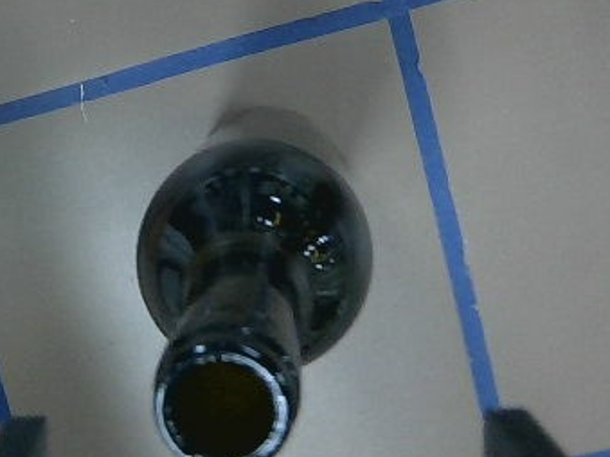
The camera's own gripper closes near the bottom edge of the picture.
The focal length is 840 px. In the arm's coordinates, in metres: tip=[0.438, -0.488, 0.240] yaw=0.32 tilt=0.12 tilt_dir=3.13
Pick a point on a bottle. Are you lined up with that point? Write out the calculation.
Bottle: pixel (225, 295)
Going straight down, the gripper lands at: (265, 390)
Error right in the image ≈ -0.011 m
Error up in the image ≈ 0.014 m
Image right, in the arm's axes = (cos(yaw), sin(yaw)) = (cos(0.32), sin(0.32)) = (0.949, 0.315)
Image up, in the arm's axes = (-sin(yaw), cos(yaw)) = (-0.315, 0.949)
Move = error right * image right + error up * image up = -0.011 * (0.949, 0.315) + 0.014 * (-0.315, 0.949) = (-0.015, 0.010) m
Target = tip + move = (0.438, -0.488) + (-0.015, 0.010) = (0.423, -0.478) m
Distance to move = sqrt((-0.015)^2 + 0.010^2) = 0.018 m
Lined up (within 0.02 m)? 0.018 < 0.02, so yes
